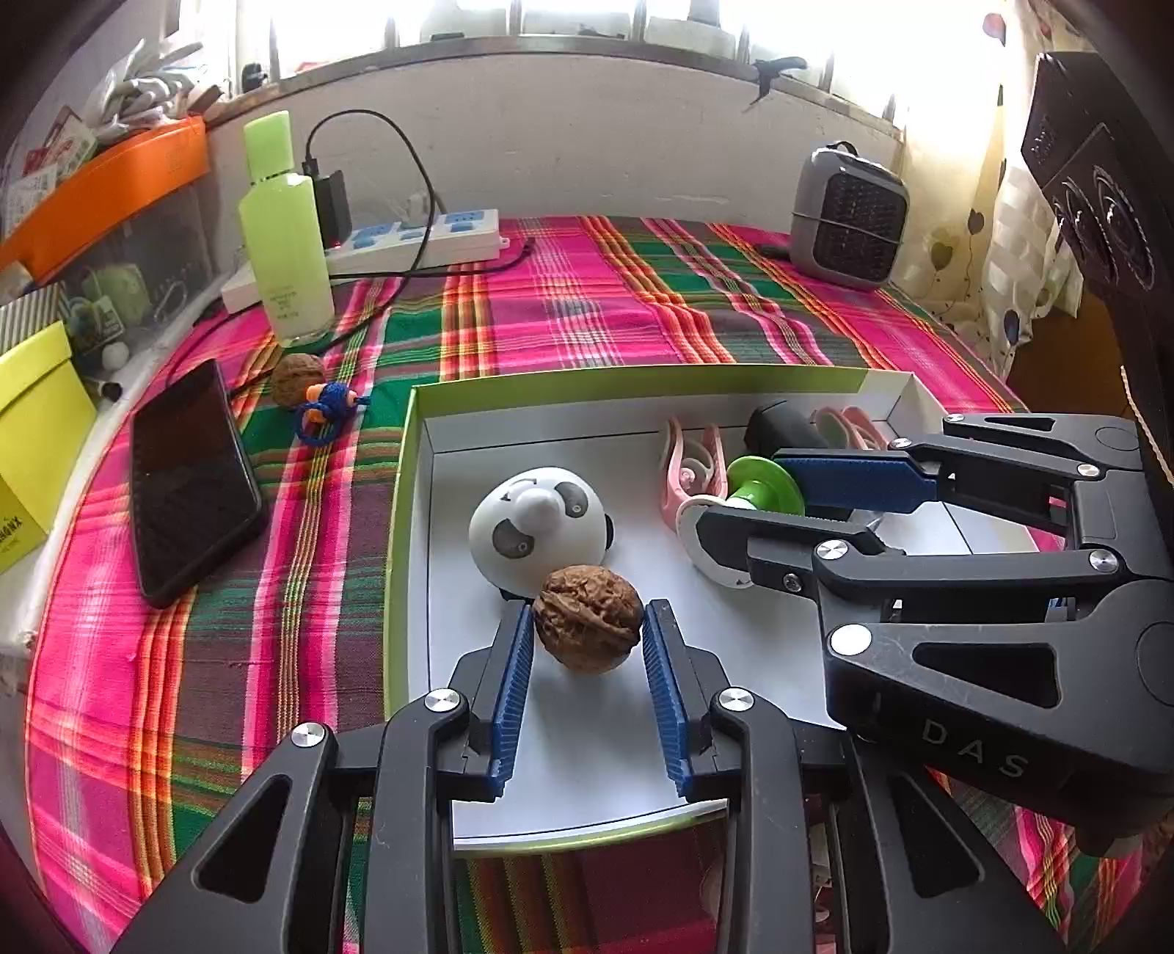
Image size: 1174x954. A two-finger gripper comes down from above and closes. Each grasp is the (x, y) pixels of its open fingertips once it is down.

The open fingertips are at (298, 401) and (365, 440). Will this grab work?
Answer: Yes

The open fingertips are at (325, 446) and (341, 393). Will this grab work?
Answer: Yes

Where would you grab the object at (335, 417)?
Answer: [[315, 463], [351, 381]]

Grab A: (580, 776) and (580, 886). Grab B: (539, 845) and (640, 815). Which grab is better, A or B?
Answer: A

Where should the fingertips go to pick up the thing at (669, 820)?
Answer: [[581, 784], [599, 877]]

